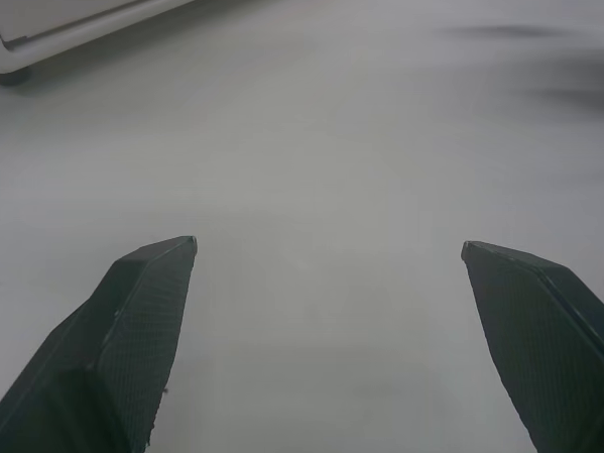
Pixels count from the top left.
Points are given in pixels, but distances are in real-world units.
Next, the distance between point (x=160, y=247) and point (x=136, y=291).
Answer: 21 mm
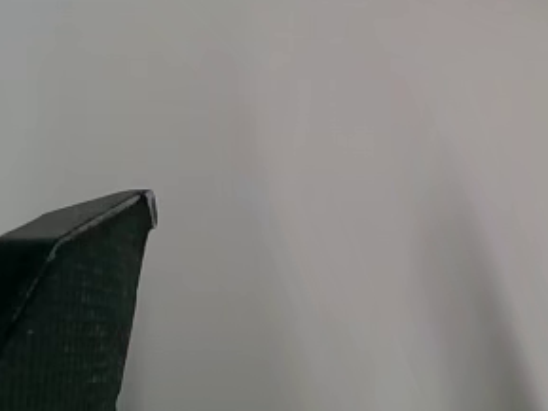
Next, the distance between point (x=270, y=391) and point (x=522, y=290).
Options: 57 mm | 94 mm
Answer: 57 mm
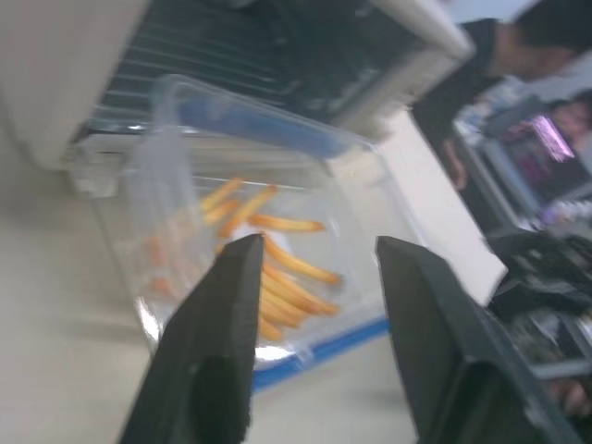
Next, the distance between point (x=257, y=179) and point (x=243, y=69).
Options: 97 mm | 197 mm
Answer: 97 mm
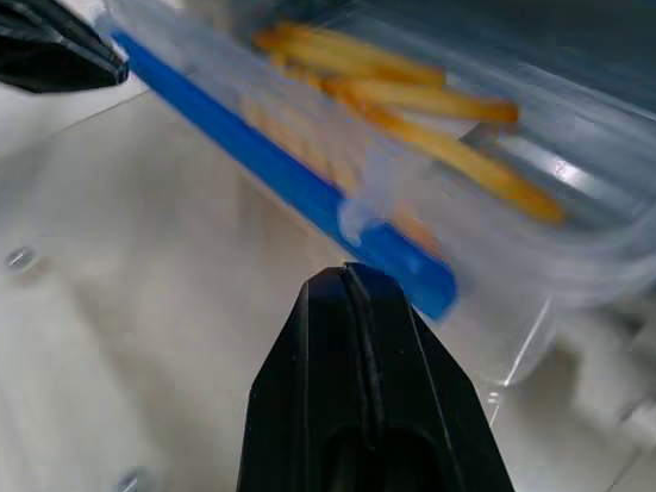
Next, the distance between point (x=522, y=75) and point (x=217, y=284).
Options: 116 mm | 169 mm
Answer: 169 mm
